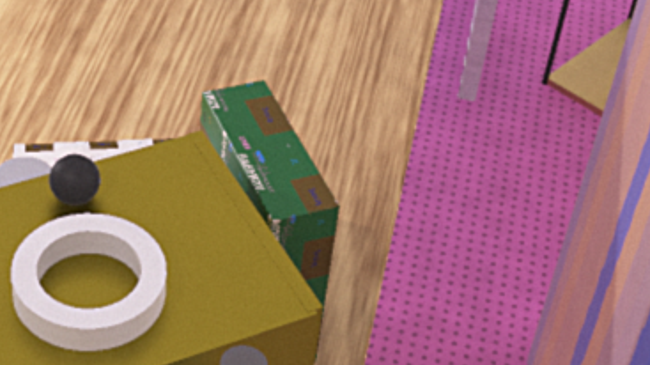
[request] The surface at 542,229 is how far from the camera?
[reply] 253.2cm
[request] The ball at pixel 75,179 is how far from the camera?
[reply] 106.9cm
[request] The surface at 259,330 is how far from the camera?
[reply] 102.7cm
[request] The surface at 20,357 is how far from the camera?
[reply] 98.6cm
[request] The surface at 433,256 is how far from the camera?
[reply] 245.7cm
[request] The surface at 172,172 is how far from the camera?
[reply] 113.4cm
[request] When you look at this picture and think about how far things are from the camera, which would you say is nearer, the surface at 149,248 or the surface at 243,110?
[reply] the surface at 149,248
